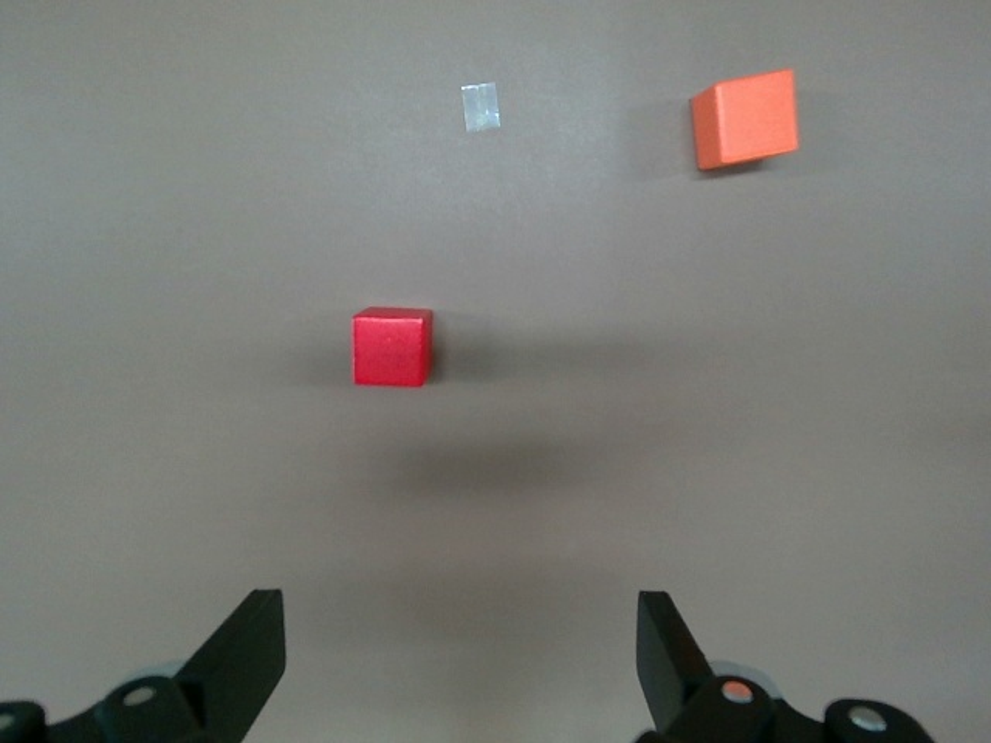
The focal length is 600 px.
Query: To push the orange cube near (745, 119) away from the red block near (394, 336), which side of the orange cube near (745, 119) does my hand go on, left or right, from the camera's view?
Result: left
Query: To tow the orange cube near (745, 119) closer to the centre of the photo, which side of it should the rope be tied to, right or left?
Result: left
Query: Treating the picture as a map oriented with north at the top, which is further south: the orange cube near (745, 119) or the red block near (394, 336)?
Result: the red block
